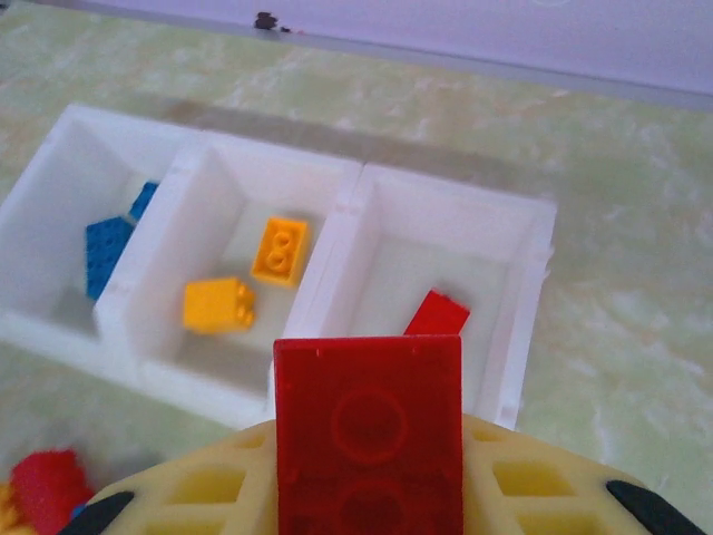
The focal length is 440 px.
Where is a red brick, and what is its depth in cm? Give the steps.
Location: (368, 424)
Edge pixels: (276, 423), (461, 423)
Size in the image = 461 - 276 = 185 px
True size ≈ 2.9 cm
Depth = focal length · true size / size in the image = 440 · 2.9 / 185 = 6.9 cm
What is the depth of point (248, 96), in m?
0.418
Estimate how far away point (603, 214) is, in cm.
33.2
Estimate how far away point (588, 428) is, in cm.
28.1
